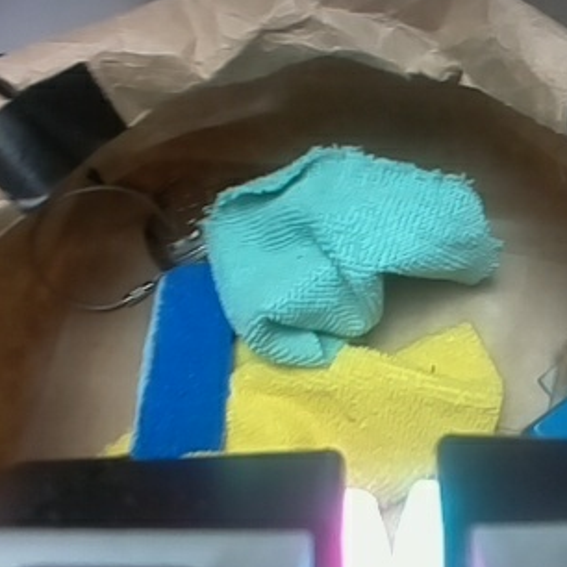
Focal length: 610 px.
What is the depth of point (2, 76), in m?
0.151
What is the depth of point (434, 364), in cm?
21.3
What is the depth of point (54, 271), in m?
0.244
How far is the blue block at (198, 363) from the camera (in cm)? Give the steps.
Physical span ≈ 3.0 cm
Edges: (142, 357), (231, 368)
Apparent span = √((231 - 142)² + (368 - 357)²) = 90 px
Distance from the camera = focal length × physical span / apparent span = 610 × 3.0 / 90 = 20.3 cm
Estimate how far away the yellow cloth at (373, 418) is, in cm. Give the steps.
Physical span ≈ 9.4 cm
Edges: (227, 431), (498, 408)
Apparent span = √((498 - 227)² + (431 - 408)²) = 272 px
Distance from the camera = focal length × physical span / apparent span = 610 × 9.4 / 272 = 21.1 cm
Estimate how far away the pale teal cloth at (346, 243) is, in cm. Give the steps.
Physical span ≈ 9.0 cm
Edges: (222, 303), (470, 185)
Apparent span = √((470 - 222)² + (303 - 185)²) = 275 px
Distance from the camera = focal length × physical span / apparent span = 610 × 9.0 / 275 = 20.0 cm
